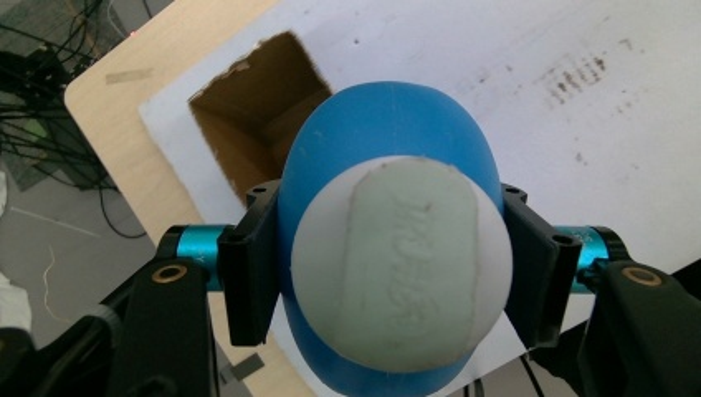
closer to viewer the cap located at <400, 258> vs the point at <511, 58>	The cap located at <400, 258>.
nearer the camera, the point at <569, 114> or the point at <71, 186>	The point at <569, 114>.
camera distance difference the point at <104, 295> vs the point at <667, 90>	86 centimeters.
